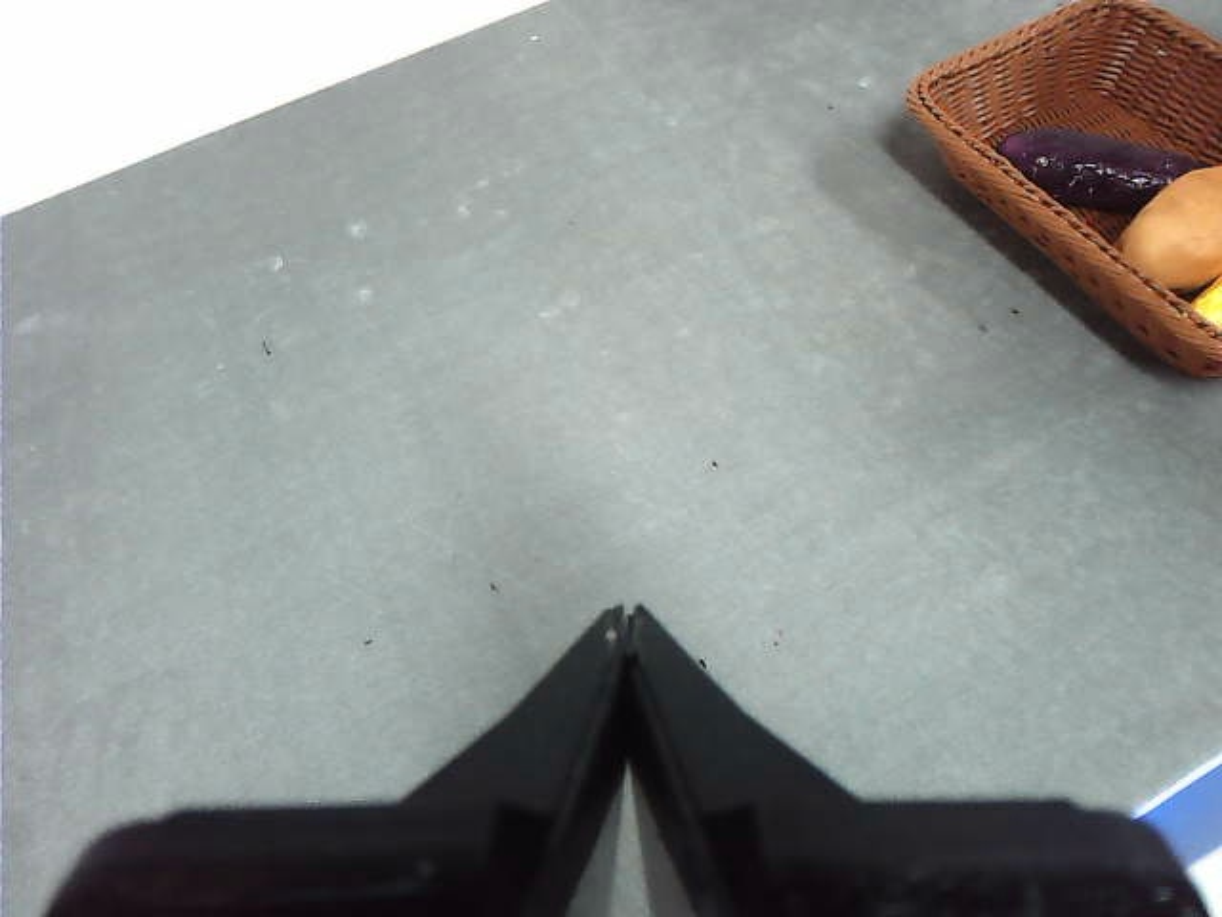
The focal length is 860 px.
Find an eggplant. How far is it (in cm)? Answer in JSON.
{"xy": [1098, 170], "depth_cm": 53.8}
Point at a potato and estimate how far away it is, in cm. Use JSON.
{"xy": [1184, 228], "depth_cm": 47.3}
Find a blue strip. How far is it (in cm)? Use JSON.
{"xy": [1188, 812], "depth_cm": 37.8}
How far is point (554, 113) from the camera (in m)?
0.707
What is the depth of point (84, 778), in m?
0.450
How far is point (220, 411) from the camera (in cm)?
57.7
